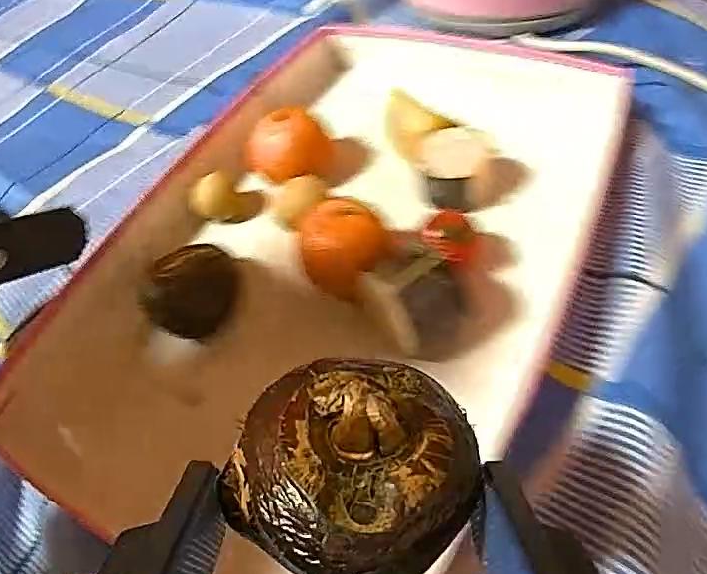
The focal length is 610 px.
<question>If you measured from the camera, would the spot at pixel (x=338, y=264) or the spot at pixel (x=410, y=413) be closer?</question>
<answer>the spot at pixel (x=410, y=413)</answer>
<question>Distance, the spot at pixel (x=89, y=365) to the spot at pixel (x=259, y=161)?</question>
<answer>about 0.123 m</answer>
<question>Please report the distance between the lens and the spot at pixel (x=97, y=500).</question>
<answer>about 0.206 m</answer>
